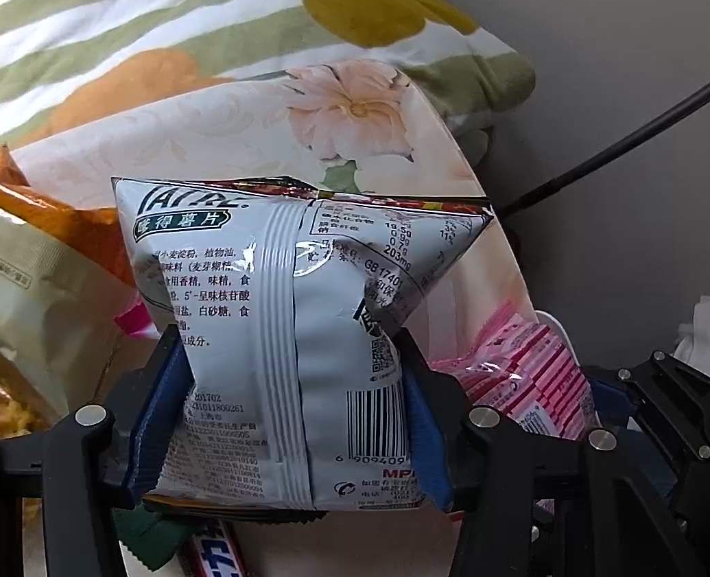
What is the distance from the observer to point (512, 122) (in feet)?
2.263

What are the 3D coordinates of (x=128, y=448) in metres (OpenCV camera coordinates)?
(-0.041, 0.032, 0.068)

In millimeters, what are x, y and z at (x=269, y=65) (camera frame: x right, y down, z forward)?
(-90, -245, 413)

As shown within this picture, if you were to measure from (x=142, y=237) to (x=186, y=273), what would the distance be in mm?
17

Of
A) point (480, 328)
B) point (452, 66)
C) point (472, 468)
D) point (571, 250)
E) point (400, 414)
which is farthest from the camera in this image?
point (571, 250)

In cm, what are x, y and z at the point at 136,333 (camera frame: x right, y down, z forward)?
(-8.8, 2.1, 15.6)

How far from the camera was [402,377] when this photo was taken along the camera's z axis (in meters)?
0.100

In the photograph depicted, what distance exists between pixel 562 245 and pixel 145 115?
0.714m

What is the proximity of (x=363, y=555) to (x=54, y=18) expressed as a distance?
70.3 cm

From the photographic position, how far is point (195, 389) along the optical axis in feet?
0.298

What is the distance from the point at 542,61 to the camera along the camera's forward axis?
575 millimetres

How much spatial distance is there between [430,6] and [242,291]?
1.925 feet

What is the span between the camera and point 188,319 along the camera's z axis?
0.295 ft

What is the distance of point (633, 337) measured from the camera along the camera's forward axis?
0.644 metres

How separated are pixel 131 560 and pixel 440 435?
0.580ft

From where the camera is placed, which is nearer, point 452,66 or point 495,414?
point 495,414

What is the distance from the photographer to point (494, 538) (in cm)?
5.7

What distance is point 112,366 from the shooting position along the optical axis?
15.8 centimetres

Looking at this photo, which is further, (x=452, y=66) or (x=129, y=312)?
(x=452, y=66)

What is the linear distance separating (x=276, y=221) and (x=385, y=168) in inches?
7.01

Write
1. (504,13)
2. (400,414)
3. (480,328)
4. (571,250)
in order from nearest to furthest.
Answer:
(400,414), (480,328), (504,13), (571,250)

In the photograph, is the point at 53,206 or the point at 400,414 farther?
the point at 53,206

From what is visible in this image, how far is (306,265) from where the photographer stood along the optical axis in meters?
0.089
